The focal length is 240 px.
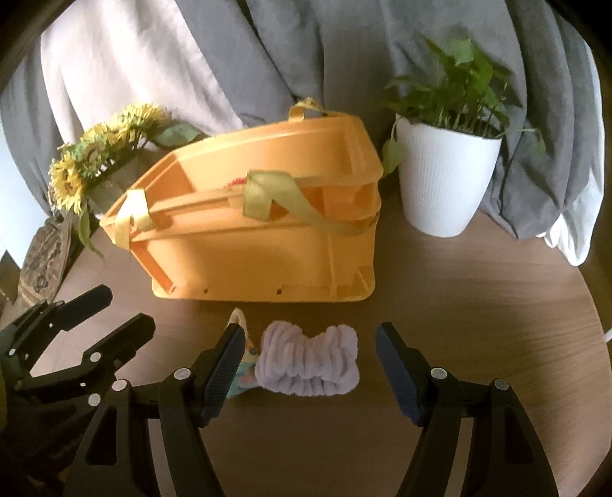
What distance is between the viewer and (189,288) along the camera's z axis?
0.266 meters

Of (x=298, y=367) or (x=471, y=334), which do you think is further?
(x=471, y=334)

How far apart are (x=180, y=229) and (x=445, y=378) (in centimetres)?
20.9

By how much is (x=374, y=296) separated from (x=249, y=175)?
0.581 ft

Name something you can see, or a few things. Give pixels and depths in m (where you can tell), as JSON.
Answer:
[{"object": "orange crate", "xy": [268, 245], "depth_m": 0.201}, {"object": "small pastel soft toy", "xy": [245, 367]}, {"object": "lilac plush band", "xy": [306, 363]}, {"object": "white potted plant", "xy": [444, 180], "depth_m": 0.219}, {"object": "round wooden tabletop", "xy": [478, 306], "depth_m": 0.211}]

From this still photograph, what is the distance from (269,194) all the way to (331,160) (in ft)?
0.625

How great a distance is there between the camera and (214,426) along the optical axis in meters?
0.168

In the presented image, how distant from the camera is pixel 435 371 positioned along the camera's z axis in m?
0.071

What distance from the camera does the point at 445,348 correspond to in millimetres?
191

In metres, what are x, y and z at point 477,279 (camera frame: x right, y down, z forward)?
(0.203, 0.020, 0.233)

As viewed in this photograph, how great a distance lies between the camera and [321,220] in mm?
150

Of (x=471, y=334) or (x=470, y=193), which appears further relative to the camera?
(x=470, y=193)

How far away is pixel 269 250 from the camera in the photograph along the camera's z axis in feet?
0.675

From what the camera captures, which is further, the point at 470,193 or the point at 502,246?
the point at 502,246

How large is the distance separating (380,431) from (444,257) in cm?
21.6

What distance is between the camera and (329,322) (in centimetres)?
23.1

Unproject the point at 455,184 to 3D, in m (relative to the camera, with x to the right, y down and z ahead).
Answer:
(0.163, -0.088, 0.216)

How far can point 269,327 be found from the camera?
189 millimetres
